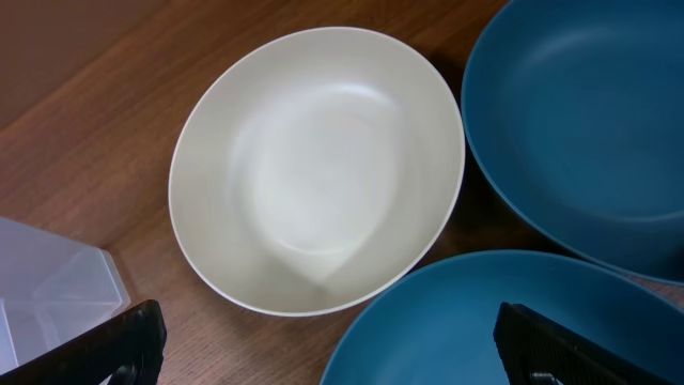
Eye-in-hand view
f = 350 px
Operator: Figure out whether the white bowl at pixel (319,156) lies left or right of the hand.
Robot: left
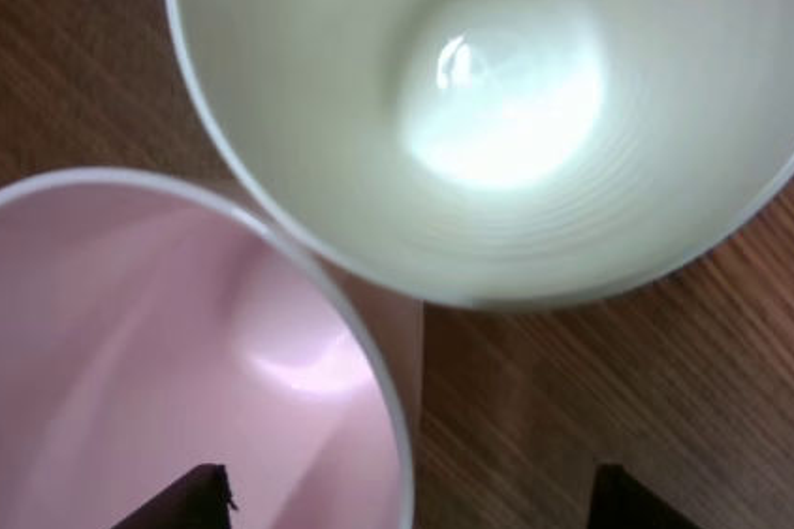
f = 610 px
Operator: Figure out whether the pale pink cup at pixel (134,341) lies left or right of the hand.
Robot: left
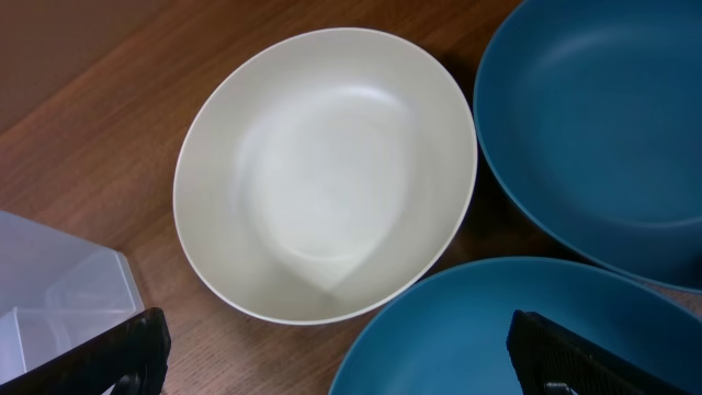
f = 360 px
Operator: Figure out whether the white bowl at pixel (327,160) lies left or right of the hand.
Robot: left
